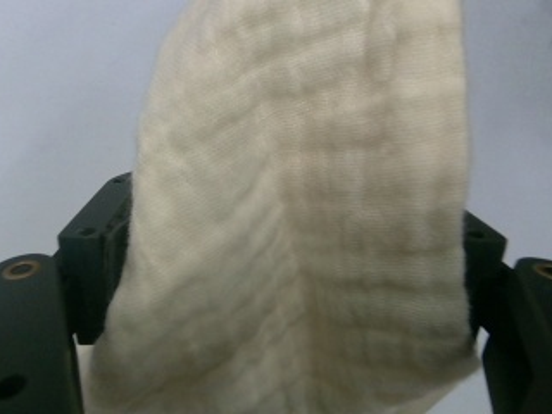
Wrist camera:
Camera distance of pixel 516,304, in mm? 68 mm
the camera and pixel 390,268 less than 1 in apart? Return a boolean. False
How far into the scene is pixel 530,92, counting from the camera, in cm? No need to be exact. 22 cm
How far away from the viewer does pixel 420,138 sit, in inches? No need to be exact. 3 in
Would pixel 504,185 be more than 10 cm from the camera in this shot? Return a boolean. True
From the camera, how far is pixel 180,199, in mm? 74 mm
